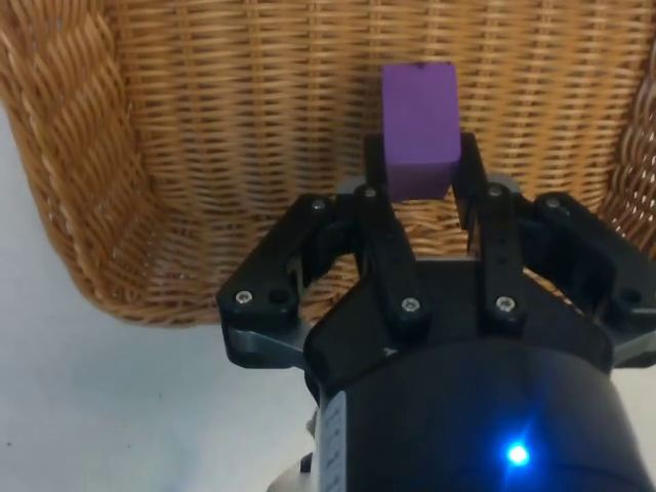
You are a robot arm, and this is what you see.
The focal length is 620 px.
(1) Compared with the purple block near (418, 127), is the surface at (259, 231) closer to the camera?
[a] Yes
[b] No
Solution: [b]
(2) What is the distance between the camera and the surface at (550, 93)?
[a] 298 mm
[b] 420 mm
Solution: [a]
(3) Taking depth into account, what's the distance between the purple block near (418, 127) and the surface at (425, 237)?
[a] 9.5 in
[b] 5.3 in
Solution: [b]
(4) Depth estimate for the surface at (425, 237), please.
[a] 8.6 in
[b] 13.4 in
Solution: [b]
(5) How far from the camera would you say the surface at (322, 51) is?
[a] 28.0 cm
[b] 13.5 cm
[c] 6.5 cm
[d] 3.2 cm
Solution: [a]
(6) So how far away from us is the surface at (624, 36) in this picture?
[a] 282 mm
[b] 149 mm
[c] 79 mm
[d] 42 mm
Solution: [a]
